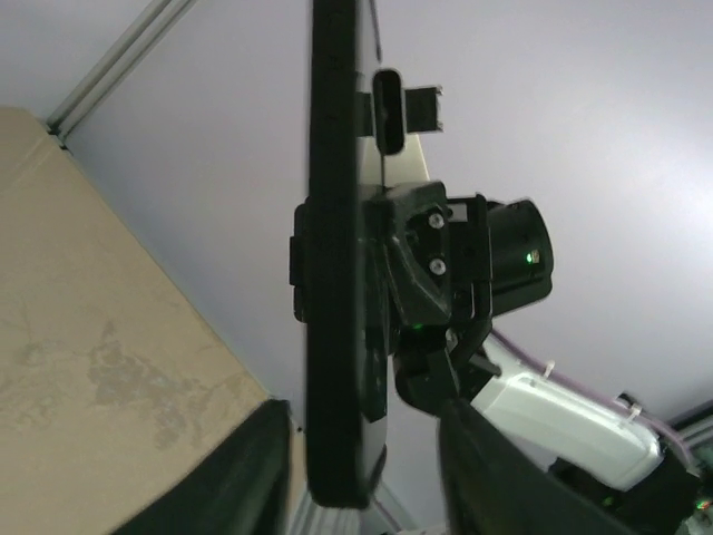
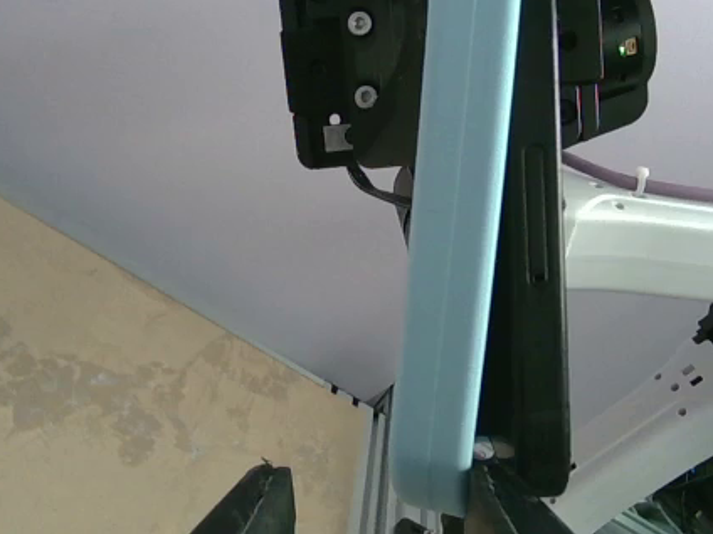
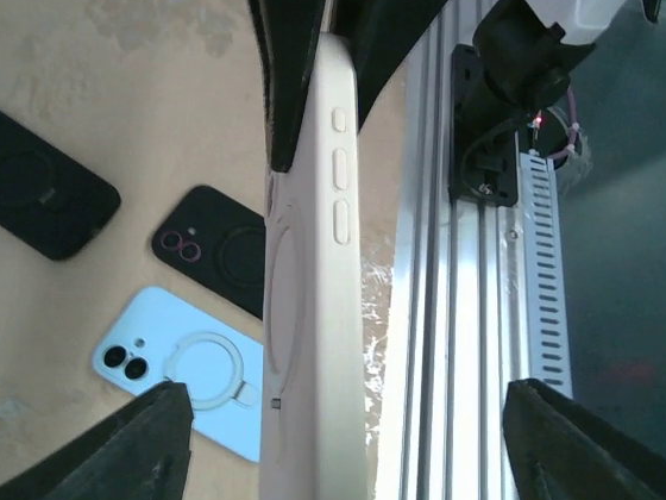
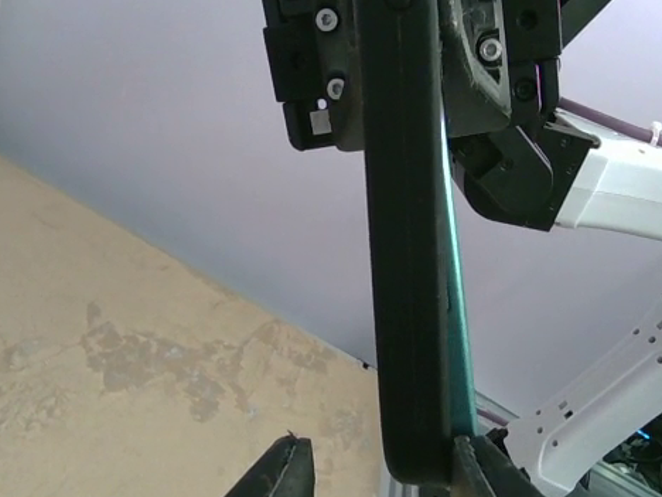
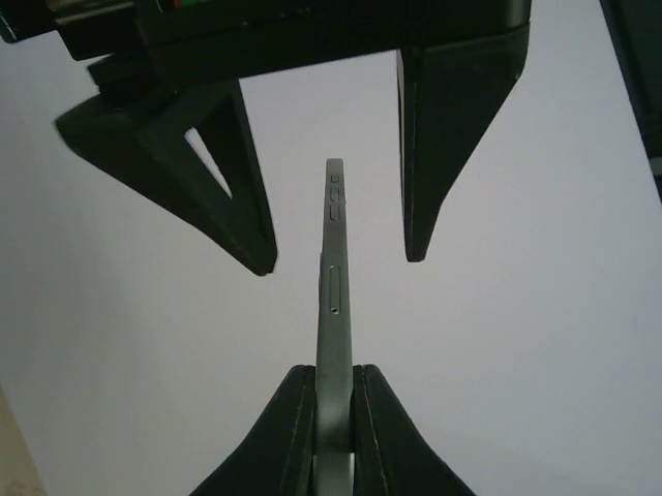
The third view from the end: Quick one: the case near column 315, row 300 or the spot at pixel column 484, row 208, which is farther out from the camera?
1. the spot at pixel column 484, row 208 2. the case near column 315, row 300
1. the spot at pixel column 484, row 208

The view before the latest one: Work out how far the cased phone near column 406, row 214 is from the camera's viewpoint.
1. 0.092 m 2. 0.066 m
1. 0.092 m

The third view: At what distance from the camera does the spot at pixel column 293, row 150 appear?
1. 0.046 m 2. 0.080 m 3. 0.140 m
3. 0.140 m

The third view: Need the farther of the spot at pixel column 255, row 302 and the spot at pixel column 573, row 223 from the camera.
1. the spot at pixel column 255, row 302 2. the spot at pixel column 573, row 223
2. the spot at pixel column 573, row 223

